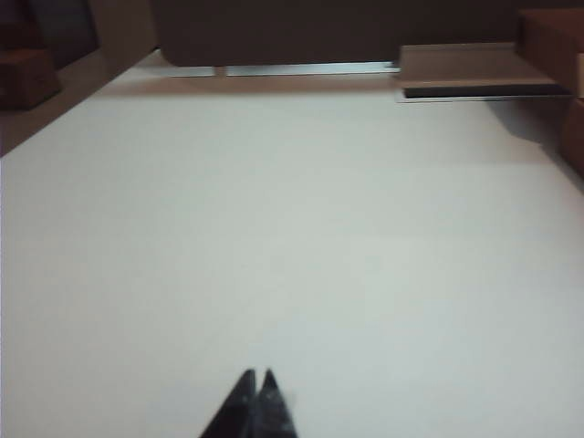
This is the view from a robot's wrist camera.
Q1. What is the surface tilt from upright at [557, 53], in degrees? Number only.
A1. 6

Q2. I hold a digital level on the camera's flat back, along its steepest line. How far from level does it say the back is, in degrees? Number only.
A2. 55

